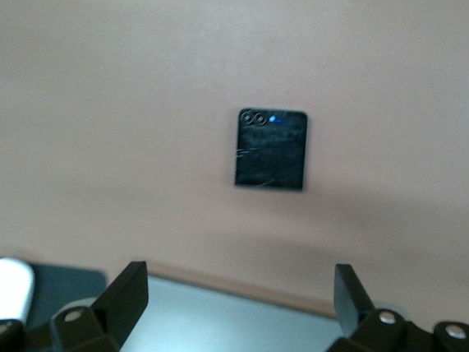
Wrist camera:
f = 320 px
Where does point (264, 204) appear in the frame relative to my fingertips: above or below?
Point (264, 204) appears above the fingertips in the frame.

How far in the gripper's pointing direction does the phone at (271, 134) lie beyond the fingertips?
Depth-wise, along the approach, the phone at (271, 134) lies in front of the fingers by 0.175 m.

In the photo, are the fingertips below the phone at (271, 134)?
Yes.

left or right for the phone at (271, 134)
To center on the phone at (271, 134), the arm must translate right.

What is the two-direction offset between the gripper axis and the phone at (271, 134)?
To line the gripper up with the phone at (271, 134) in its own frame, it should move 0.019 m right and 0.062 m up.

